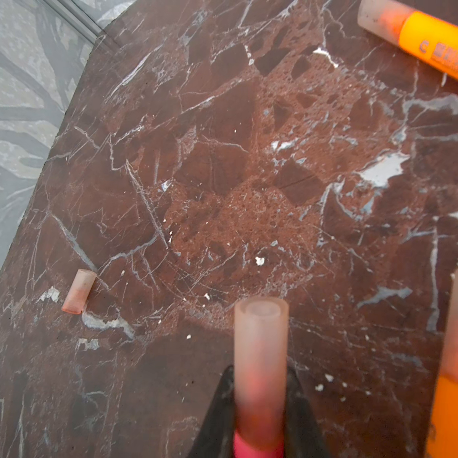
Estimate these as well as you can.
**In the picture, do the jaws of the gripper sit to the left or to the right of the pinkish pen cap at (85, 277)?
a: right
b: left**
a

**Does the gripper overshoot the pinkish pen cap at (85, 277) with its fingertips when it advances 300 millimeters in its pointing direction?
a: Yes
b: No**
a

